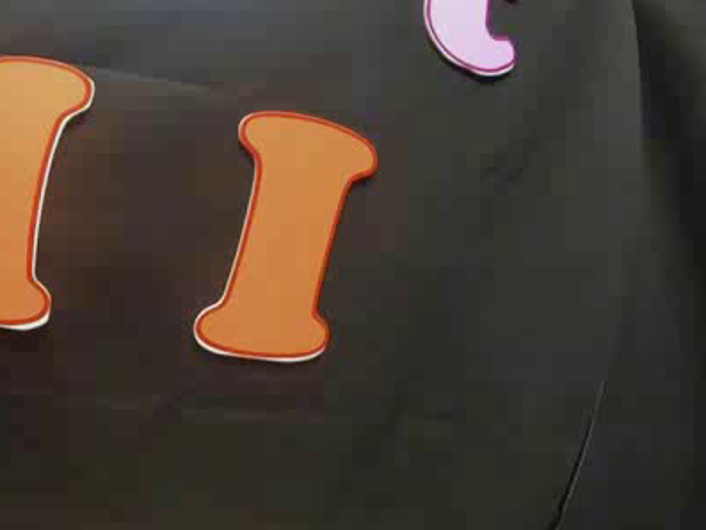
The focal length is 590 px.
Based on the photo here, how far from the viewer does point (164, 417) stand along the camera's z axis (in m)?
0.589

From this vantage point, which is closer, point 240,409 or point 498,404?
point 240,409

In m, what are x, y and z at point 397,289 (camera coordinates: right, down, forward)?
(0.053, 0.031, 0.673)

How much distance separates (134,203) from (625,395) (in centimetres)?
77.4

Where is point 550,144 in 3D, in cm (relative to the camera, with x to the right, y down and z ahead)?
(27.5, -18.5, 73.3)

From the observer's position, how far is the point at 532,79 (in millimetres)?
717

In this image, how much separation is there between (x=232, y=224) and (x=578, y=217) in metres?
0.487

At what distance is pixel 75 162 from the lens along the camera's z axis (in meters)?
0.497

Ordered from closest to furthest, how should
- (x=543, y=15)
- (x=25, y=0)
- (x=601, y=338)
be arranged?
(x=25, y=0) → (x=543, y=15) → (x=601, y=338)

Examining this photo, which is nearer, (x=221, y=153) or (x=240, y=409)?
(x=221, y=153)

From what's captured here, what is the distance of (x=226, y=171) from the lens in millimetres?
562

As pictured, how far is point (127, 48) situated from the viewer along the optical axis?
501 mm

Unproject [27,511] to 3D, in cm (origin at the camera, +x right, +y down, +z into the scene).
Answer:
(-37.6, 33.6, 54.2)

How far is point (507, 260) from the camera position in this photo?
72.8 cm

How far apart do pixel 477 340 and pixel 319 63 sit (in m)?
0.430

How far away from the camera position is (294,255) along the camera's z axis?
0.608m

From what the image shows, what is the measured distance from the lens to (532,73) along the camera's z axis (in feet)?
2.352

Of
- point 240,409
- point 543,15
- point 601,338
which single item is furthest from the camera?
point 601,338

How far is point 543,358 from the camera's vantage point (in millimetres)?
782

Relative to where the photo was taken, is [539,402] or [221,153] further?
[539,402]

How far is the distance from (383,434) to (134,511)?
335mm

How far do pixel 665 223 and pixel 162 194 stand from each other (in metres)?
0.741

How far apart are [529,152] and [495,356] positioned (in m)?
0.306
